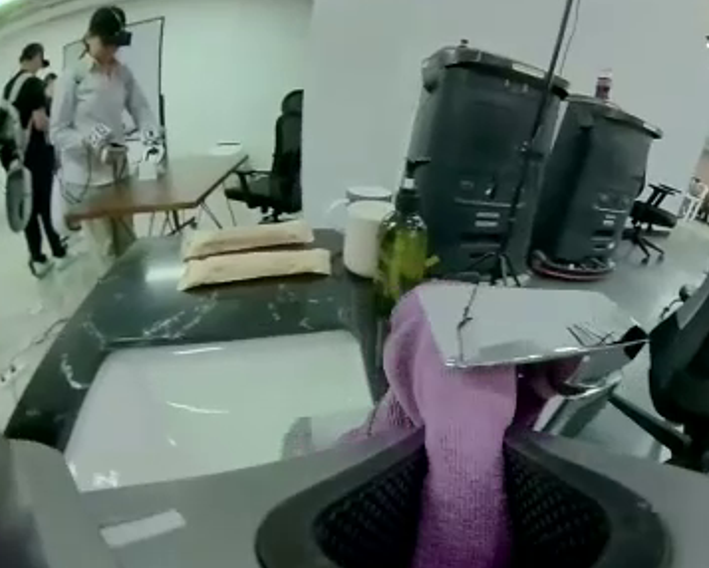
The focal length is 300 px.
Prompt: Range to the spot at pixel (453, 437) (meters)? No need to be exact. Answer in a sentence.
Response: Seen from the camera, the spot at pixel (453, 437) lies at a depth of 0.09 meters.

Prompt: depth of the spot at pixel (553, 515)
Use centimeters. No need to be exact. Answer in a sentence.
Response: The camera sees the spot at pixel (553, 515) at a depth of 6 centimeters.

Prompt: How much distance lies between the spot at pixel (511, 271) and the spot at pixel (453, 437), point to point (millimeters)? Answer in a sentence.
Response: The estimated distance from the spot at pixel (453, 437) to the spot at pixel (511, 271) is 1332 millimeters.

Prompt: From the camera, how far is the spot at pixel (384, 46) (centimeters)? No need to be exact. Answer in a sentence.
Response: Measured from the camera, the spot at pixel (384, 46) is 71 centimeters away.

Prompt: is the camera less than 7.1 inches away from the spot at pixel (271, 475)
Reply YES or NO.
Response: YES

